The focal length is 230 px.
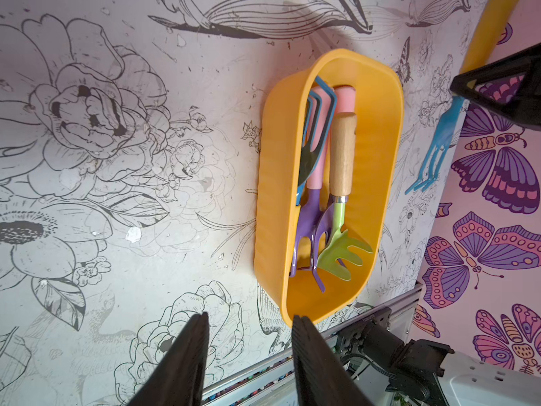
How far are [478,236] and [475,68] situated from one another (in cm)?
50.2

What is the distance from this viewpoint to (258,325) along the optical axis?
0.964 feet

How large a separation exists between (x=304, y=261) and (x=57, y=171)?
0.269 metres

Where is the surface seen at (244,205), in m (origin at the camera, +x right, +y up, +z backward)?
(-0.029, -0.002, -0.236)

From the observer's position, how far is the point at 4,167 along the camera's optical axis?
0.122 meters

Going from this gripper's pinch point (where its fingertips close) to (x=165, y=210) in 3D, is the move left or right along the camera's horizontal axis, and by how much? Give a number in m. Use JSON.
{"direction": "left", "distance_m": 0.082}

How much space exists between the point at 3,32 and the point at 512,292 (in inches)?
33.74

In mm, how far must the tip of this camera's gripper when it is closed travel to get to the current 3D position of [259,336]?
234

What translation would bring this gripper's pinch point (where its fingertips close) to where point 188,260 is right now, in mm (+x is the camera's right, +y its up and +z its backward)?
(-71, -2, -114)

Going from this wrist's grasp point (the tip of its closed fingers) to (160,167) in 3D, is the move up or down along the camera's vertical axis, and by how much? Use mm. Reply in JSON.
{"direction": "up", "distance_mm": 76}

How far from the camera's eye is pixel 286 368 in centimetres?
35.5

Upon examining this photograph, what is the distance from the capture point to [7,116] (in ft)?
0.386

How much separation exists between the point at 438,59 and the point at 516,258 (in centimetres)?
44.8

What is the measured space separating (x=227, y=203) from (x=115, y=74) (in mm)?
129

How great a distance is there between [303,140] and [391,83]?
0.377ft

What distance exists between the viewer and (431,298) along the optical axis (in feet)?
2.195

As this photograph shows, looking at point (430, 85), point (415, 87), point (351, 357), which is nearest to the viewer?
point (415, 87)

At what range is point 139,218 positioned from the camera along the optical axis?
17.5 cm

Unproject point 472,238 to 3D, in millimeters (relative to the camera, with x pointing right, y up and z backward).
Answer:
(493, -80, -604)

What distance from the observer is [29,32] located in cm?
11.6

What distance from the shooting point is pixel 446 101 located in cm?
49.1

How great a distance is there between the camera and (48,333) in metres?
0.154

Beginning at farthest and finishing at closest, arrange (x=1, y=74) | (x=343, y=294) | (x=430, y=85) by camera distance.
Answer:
(x=430, y=85)
(x=343, y=294)
(x=1, y=74)

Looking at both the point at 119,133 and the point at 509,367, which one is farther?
the point at 509,367

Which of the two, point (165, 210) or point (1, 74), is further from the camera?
point (165, 210)

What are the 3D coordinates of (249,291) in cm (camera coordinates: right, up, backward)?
(-2.7, -9.7, -26.9)

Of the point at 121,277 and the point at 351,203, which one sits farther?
the point at 351,203
